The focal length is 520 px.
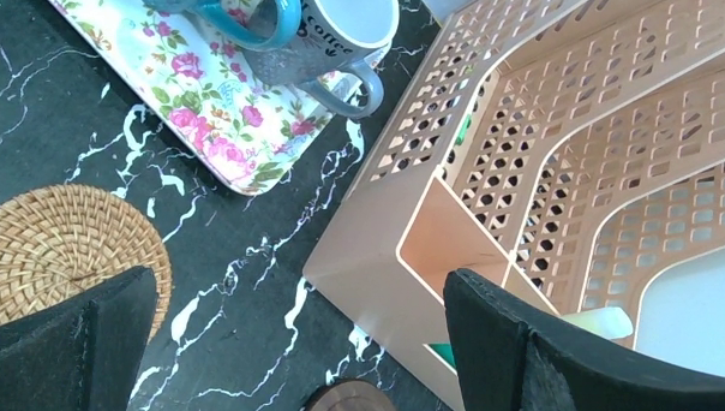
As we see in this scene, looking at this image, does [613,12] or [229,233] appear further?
[613,12]

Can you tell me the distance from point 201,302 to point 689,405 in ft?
0.878

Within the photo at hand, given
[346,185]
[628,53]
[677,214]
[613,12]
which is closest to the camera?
[346,185]

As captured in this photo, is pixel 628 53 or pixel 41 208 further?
pixel 628 53

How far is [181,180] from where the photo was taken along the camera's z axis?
0.971 feet

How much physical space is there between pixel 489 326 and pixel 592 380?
0.040 meters

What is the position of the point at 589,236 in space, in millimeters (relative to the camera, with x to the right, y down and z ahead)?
(178, 24, 421)

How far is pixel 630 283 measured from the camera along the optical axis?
1.528ft

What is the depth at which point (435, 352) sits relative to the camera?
34.4 cm

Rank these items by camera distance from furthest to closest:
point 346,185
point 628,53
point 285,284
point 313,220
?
1. point 628,53
2. point 346,185
3. point 313,220
4. point 285,284

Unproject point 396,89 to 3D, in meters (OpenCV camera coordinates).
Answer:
(0.027, -0.096, 0.440)

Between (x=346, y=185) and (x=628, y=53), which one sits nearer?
(x=346, y=185)

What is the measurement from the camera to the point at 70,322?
3.75 inches

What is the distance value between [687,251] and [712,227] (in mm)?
30

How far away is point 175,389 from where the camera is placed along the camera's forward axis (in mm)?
268

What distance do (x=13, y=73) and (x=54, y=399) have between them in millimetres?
224

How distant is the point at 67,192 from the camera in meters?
0.250

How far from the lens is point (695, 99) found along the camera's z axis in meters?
0.455

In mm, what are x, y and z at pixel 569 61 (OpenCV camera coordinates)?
(180, -125, 471)

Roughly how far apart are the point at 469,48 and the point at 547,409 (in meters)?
0.375

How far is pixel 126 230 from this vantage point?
0.870ft

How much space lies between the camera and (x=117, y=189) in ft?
0.889
